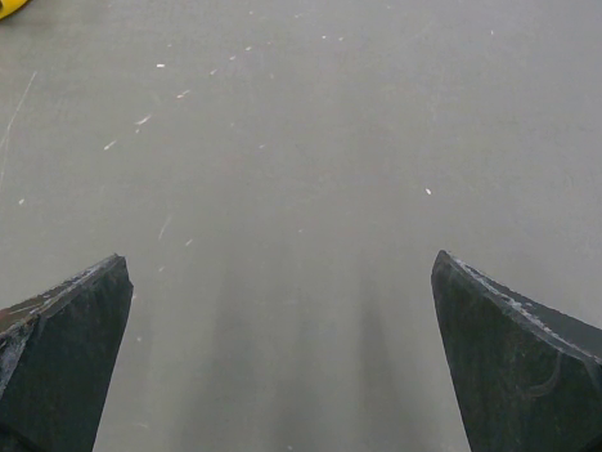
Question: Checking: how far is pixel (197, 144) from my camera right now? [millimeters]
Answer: ~267 mm

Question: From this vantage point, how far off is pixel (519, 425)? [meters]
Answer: ~0.098 m

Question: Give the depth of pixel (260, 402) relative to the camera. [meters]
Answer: ~0.206 m

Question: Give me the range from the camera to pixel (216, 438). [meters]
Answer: ~0.201 m

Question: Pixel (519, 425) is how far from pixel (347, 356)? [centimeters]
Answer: ~11.9 cm

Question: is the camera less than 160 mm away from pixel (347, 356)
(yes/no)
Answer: no

